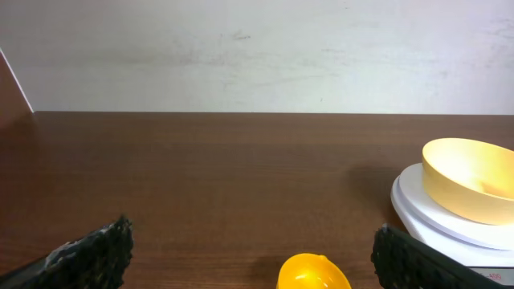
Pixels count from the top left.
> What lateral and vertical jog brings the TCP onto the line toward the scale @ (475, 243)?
Move 22.6cm right and 13.7cm down.
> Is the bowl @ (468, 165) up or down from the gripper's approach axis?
Move down.
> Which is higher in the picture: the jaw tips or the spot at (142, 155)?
In the picture, the spot at (142, 155) appears higher than the jaw tips.
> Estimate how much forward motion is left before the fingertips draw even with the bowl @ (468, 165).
I'd say 22.1cm.
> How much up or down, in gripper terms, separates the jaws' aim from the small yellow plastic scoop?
14.6cm down.
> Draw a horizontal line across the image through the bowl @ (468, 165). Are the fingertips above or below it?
In the image, the fingertips are below the bowl @ (468, 165).
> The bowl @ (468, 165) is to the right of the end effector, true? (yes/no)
yes
